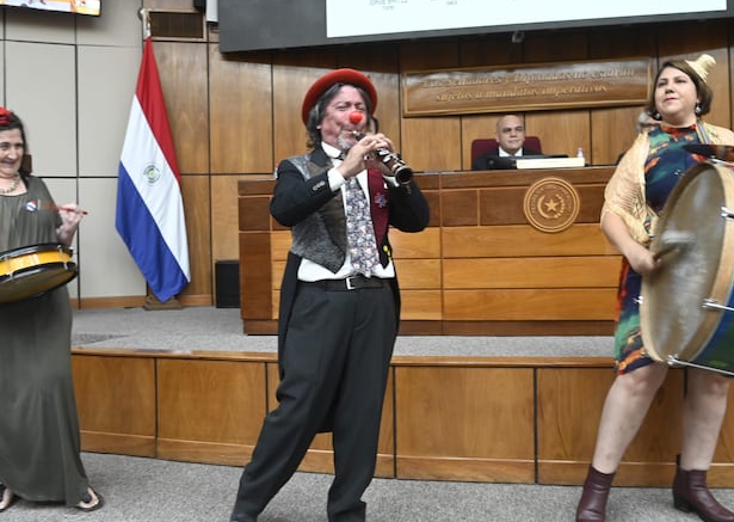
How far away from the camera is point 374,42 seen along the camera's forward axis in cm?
573

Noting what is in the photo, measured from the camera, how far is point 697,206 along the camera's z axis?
1.76 m

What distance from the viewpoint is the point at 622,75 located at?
18.2 ft

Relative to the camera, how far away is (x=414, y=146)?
591cm

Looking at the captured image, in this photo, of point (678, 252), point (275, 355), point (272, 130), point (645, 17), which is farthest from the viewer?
point (272, 130)

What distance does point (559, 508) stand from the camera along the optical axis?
235cm

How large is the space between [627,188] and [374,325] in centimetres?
84

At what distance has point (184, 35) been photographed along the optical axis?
5896mm

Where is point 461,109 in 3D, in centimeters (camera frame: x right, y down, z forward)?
(77, -124, 578)

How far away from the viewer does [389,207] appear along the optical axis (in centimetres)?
204

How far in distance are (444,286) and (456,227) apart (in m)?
0.30

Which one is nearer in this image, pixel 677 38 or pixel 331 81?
pixel 331 81

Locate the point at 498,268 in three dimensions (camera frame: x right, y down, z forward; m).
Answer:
(0.66, 0.04, 3.56)

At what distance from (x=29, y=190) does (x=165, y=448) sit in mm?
1202

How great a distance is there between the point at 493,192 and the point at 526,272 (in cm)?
43

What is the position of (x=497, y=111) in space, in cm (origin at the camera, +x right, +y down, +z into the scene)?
(106, -122, 577)

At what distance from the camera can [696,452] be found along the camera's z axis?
7.18ft

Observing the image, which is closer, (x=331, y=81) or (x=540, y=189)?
(x=331, y=81)

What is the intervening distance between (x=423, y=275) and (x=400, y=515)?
1526 mm

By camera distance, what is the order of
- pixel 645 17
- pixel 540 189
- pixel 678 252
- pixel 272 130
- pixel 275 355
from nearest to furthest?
pixel 678 252, pixel 275 355, pixel 540 189, pixel 645 17, pixel 272 130

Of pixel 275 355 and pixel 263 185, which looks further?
pixel 263 185

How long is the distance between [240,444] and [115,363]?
0.67 metres

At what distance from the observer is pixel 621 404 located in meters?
2.07
